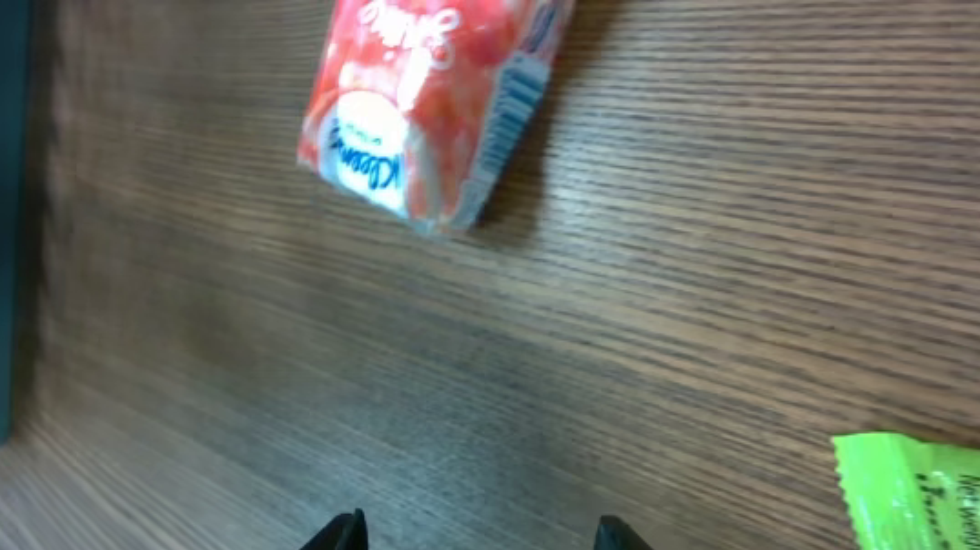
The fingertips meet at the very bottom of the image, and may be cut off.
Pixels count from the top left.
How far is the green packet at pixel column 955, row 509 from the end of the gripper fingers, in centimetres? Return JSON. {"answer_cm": 8.4}
